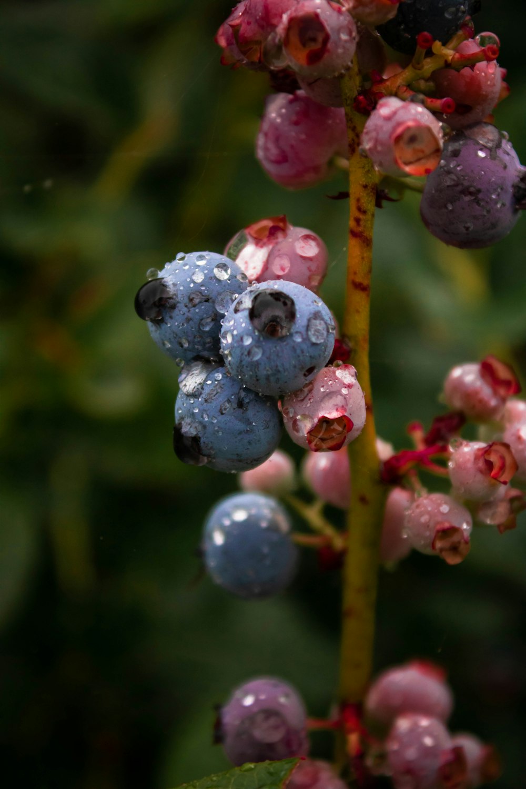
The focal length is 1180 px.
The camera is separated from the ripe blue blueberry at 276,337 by 0.123 m.
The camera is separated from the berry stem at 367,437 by 0.144 m.
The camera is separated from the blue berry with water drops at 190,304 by 0.129 m.
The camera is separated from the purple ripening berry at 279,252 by 0.135 m.
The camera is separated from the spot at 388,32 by 0.133 m.
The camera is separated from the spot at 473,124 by 0.137 m.
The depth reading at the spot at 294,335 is 0.123 m.
